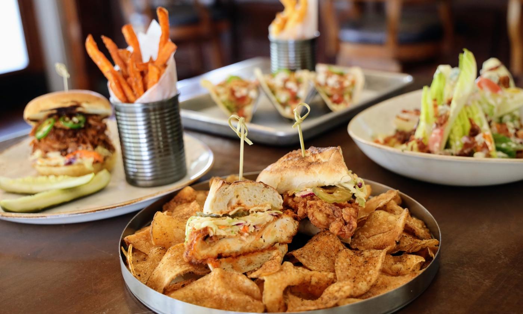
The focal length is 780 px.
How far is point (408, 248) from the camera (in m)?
0.717
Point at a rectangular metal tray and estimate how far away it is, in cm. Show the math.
Position in the image: (267, 112)
Edge pixels: (181, 109), (411, 81)
Span in the image = sqrt((411 - 181)^2 + (109 - 81)^2) = 232 px
Real span ≈ 36.8 cm
Distance = focal length * real span / span in the image = 780 * 36.8 / 232 = 123.7 cm
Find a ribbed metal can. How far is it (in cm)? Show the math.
Position in the image: (151, 142)
Edge pixels: (145, 103), (158, 184)
Span in the image = sqrt((158 - 145)^2 + (184 - 103)^2) = 82 px
Real span ≈ 9.4 cm
Distance = focal length * real span / span in the image = 780 * 9.4 / 82 = 89.4 cm
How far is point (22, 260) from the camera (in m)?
0.791
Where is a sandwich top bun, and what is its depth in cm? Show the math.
Position in the image: (306, 170)
Edge pixels: (256, 178), (346, 165)
Span in the image = sqrt((346 - 256)^2 + (178 - 165)^2) = 91 px
Real span ≈ 8.5 cm
Distance = focal length * real span / span in the image = 780 * 8.5 / 91 = 72.9 cm
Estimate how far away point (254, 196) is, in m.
0.700
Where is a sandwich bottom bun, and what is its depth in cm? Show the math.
Position in the image: (76, 168)
Edge pixels: (36, 171), (114, 164)
Span in the image = sqrt((114 - 36)^2 + (171 - 164)^2) = 78 px
Real span ≈ 9.7 cm
Distance = focal length * real span / span in the image = 780 * 9.7 / 78 = 97.0 cm
